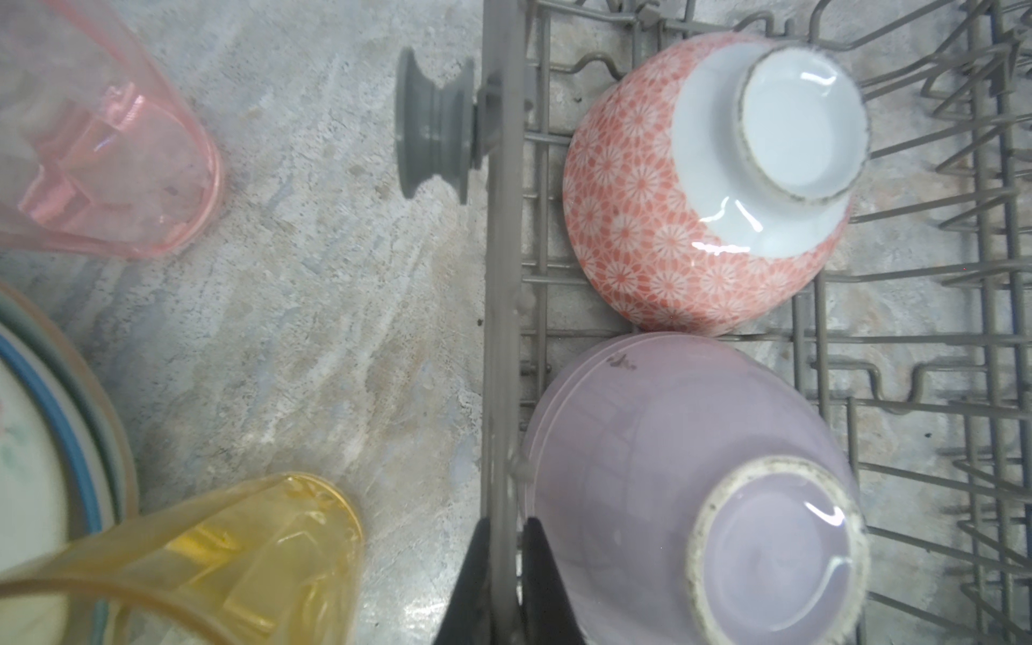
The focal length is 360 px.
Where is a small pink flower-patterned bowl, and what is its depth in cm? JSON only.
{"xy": [718, 155], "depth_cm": 11.2}
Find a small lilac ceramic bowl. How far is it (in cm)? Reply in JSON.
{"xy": [689, 491], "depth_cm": 9.1}
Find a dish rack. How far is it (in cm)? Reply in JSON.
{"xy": [539, 270], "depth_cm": 16.3}
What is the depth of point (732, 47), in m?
0.115
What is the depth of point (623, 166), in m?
0.127
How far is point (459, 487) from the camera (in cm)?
15.6
